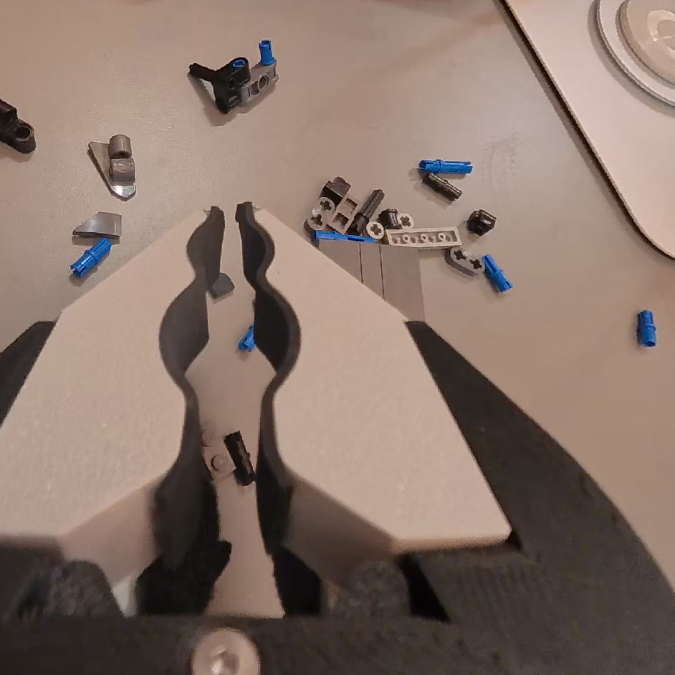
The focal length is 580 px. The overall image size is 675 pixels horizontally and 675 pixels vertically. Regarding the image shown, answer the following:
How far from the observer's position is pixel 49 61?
188 millimetres

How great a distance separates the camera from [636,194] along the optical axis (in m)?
0.290

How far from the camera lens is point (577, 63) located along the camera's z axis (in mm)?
302

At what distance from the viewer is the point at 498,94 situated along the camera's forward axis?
27.8cm

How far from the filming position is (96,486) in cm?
6.7
